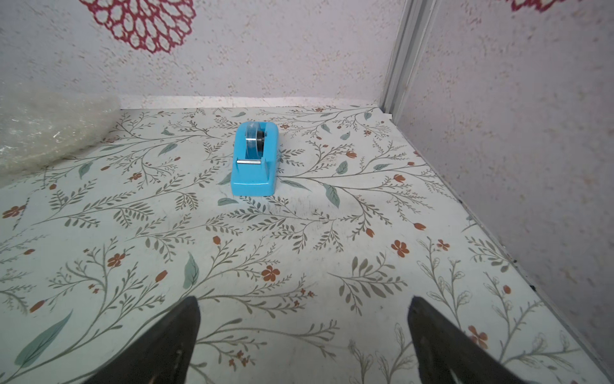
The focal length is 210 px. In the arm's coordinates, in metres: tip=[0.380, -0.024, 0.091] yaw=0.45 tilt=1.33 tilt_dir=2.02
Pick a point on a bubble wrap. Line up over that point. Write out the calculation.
Bubble wrap: at (50, 123)
Spot straight below the gripper: (303, 362)
Error right in the image: about -0.316 m
Error up in the image: about 0.205 m
Image right, in the arm's axes = (cos(yaw), sin(yaw)) = (cos(0.45), sin(0.45)) = (0.900, 0.435)
Image up, in the arm's axes = (-sin(yaw), cos(yaw)) = (-0.435, 0.900)
Move = error right * image right + error up * image up = -0.316 * (0.900, 0.435) + 0.205 * (-0.435, 0.900) = (-0.374, 0.047) m
Goal = tip + move = (0.380, -0.024) + (-0.374, 0.047) = (0.006, 0.023) m
Length of the move = sqrt((-0.374)^2 + 0.047^2) = 0.377 m
Lined up before the move (within 0.02 m)? 0.377 >= 0.02, so no
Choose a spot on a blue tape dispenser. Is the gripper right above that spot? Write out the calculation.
Blue tape dispenser: at (252, 136)
Spot straight below the gripper: (303, 362)
Error right in the image: about -0.065 m
Error up in the image: about 0.195 m
Image right, in the arm's axes = (cos(yaw), sin(yaw)) = (cos(0.45), sin(0.45)) = (0.900, 0.435)
Image up, in the arm's axes = (-sin(yaw), cos(yaw)) = (-0.435, 0.900)
Move = error right * image right + error up * image up = -0.065 * (0.900, 0.435) + 0.195 * (-0.435, 0.900) = (-0.143, 0.147) m
Goal = tip + move = (0.380, -0.024) + (-0.143, 0.147) = (0.237, 0.123) m
Length of the move = sqrt((-0.143)^2 + 0.147^2) = 0.205 m
Lined up (within 0.02 m)? 0.205 >= 0.02, so no
